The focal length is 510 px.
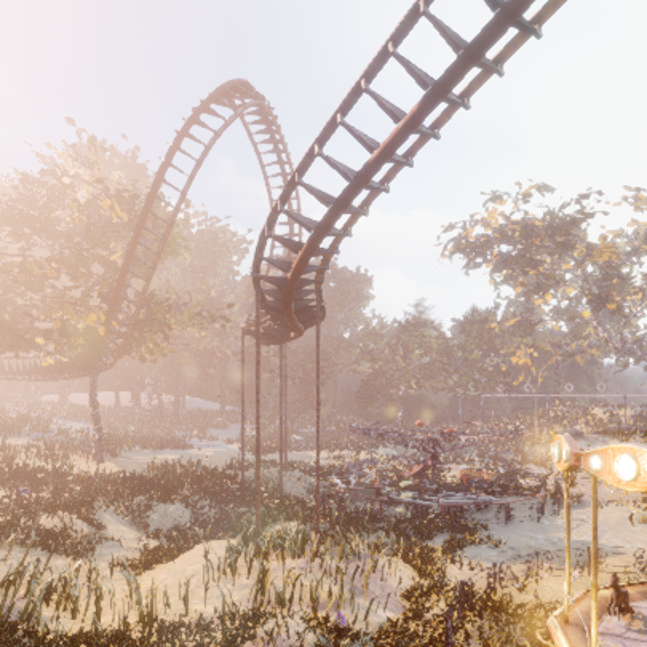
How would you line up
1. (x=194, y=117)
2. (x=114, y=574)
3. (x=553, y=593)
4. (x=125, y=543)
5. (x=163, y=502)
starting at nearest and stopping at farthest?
(x=553, y=593)
(x=114, y=574)
(x=125, y=543)
(x=163, y=502)
(x=194, y=117)

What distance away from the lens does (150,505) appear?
22.1 meters

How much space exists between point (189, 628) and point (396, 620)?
201 inches

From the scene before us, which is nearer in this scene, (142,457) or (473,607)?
(473,607)

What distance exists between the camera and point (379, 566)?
16741 millimetres

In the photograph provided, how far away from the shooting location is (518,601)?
13.7 meters

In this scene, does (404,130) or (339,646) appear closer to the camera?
(339,646)

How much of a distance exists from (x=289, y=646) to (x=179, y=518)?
47.9 ft

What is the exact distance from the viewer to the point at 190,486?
25.9 metres

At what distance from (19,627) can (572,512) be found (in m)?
24.7

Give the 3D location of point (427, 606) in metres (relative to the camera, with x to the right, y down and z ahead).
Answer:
(2.99, 8.17, 13.64)

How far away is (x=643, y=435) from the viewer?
11779 millimetres

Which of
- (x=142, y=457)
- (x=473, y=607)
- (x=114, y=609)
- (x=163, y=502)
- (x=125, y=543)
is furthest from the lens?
(x=142, y=457)

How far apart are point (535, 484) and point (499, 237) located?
101 ft

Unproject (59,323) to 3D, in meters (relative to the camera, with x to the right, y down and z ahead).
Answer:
(-15.20, 0.24, 29.85)

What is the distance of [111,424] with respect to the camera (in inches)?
2253

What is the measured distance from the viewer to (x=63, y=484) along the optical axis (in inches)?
1040

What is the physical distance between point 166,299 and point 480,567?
78.2ft

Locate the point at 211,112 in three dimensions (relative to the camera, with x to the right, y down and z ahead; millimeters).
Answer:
(-5763, -10551, 28282)

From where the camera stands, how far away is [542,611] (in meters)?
13.1

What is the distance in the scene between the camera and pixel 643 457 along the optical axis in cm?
689

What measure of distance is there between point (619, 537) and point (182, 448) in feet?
122

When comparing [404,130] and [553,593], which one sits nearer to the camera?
[404,130]
